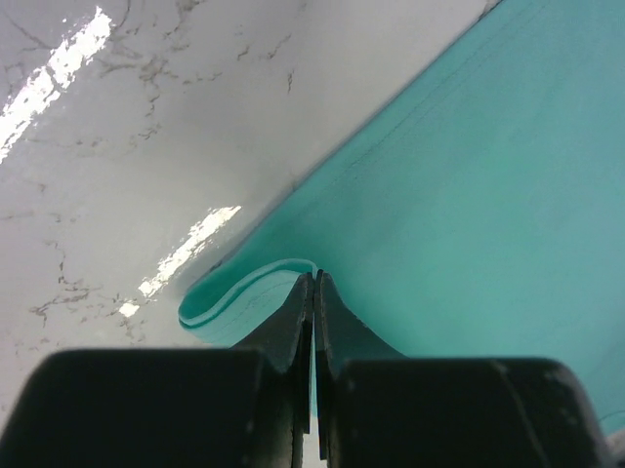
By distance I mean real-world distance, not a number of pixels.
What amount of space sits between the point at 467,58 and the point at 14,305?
0.233 m

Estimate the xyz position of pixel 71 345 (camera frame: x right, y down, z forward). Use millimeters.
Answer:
(-117, 52, 180)

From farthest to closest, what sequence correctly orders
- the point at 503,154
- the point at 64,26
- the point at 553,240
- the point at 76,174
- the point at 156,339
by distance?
the point at 553,240
the point at 503,154
the point at 156,339
the point at 76,174
the point at 64,26

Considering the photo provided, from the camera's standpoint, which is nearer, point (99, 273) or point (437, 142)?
point (99, 273)

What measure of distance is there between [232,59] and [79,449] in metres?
0.147

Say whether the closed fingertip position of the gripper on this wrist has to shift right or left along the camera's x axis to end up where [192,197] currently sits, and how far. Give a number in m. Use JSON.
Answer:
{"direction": "left", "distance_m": 0.053}

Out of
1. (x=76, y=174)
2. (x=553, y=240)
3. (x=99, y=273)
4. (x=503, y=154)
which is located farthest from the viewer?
(x=553, y=240)

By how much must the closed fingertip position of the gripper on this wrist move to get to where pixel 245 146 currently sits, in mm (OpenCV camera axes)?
(-30, -57, 16)

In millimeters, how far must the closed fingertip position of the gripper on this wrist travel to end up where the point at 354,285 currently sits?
77

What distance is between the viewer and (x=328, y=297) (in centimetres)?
11.8

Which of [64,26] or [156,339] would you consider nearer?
[64,26]

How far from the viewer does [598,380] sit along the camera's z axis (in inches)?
16.12

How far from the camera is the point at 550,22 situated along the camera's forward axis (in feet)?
0.617

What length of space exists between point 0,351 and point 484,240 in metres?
0.264

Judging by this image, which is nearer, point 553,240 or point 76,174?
point 76,174

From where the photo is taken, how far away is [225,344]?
0.199 m

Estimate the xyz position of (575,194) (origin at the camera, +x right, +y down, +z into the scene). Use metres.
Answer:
(0.174, -0.028, 0.255)

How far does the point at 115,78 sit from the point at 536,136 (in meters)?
0.216

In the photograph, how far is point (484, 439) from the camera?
0.029m

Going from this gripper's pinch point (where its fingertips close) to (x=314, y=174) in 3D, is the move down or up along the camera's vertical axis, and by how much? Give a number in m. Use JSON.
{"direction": "up", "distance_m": 0.048}

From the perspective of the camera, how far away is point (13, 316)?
16.4 centimetres

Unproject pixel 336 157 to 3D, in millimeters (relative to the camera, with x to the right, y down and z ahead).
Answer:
(9, -37, 181)

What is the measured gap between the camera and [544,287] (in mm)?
293

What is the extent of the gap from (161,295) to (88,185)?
2.41 inches

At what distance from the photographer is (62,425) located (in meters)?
0.030

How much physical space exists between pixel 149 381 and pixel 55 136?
0.143 m

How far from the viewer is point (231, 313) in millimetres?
188
